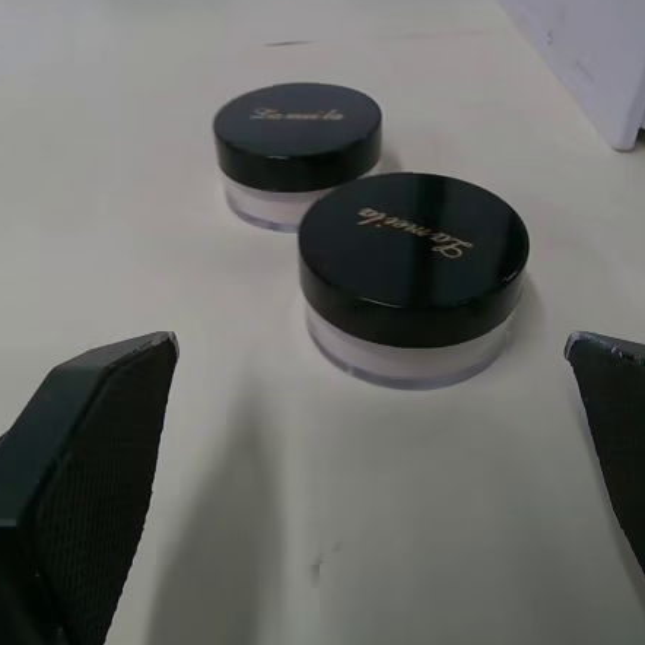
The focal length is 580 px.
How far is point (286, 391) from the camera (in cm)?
13.8
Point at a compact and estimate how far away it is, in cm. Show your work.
Position in the image: (415, 257)
Edges: (301, 281), (521, 281)
Apparent size = 521 - 301 = 220 px
Actual size ~ 4.9 cm
Distance = focal length * actual size / apparent size = 580 * 4.9 / 220 = 12.9 cm
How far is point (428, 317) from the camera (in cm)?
11.8
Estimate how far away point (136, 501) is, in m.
0.08
